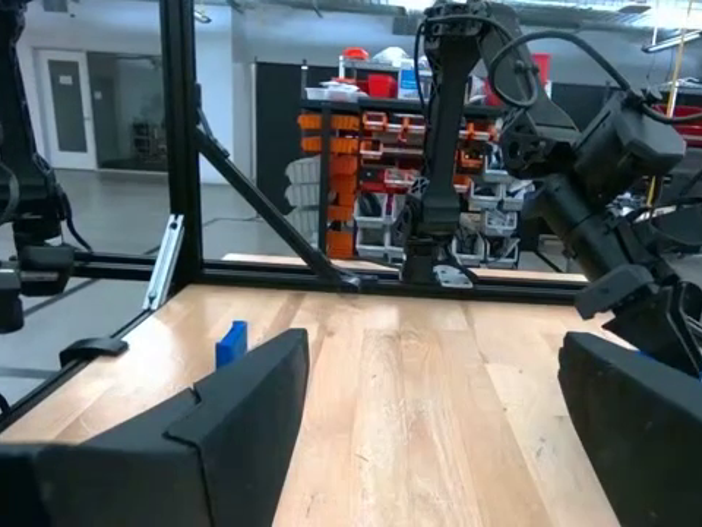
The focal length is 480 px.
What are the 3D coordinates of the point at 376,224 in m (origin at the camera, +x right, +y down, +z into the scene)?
(0.133, -0.192, 2.364)

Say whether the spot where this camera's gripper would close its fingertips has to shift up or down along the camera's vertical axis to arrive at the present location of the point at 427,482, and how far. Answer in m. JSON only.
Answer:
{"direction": "down", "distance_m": 0.144}

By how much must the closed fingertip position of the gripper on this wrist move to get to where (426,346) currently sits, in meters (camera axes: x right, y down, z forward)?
(0.074, 0.081, 0.461)

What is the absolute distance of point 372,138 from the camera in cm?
246.6

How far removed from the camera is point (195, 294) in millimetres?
707

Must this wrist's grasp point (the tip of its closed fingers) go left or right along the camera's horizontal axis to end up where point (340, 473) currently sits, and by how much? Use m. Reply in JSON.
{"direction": "left", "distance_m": 0.026}

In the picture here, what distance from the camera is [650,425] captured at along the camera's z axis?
0.070 metres

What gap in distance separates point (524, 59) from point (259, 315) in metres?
0.447

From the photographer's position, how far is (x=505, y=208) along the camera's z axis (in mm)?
2230

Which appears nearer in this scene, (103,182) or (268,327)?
(268,327)

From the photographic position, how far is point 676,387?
0.229ft

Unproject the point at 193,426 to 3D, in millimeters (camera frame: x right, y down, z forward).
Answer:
(-21, 21, 64)

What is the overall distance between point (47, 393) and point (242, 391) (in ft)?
1.548

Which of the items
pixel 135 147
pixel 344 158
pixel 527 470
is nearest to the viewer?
pixel 527 470

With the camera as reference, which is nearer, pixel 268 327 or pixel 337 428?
pixel 337 428

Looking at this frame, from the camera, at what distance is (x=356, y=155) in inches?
99.38

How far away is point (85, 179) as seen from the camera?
5.336m

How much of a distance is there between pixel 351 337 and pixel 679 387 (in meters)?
0.524

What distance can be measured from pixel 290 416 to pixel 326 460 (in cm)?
30.5

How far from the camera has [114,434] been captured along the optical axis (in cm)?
6.3

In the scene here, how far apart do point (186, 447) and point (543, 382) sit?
1.635 ft

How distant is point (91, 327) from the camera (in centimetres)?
264.5

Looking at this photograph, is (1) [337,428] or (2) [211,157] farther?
(2) [211,157]

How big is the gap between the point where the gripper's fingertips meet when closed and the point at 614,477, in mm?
44

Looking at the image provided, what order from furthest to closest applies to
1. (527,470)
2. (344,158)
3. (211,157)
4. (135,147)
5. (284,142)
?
(135,147) → (284,142) → (344,158) → (211,157) → (527,470)

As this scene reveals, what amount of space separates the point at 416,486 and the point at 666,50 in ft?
18.632

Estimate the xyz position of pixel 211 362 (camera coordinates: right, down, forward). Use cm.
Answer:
(-14.8, 10.6, 51.7)
